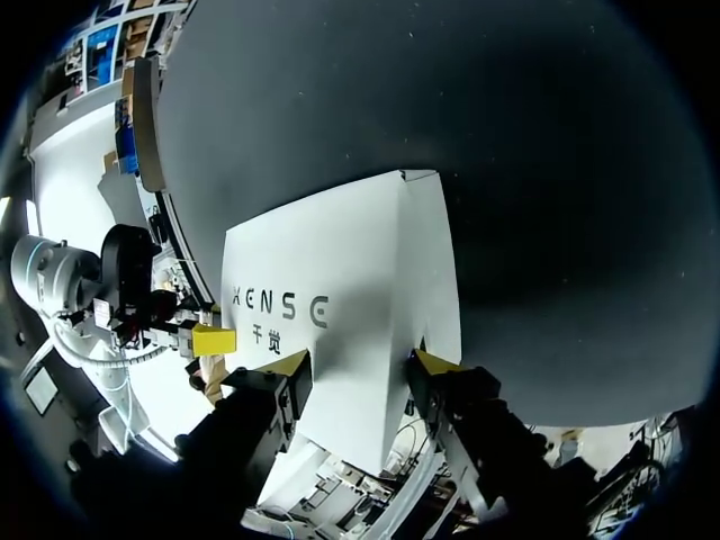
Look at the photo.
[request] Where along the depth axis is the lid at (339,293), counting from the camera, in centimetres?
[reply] 11 cm
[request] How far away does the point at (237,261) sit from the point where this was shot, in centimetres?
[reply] 19 cm
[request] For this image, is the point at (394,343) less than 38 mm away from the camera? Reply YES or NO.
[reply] NO
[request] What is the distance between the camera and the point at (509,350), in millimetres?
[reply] 136 mm
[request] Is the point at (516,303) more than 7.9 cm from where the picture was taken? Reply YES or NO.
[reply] YES
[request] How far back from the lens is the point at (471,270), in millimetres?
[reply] 130 mm
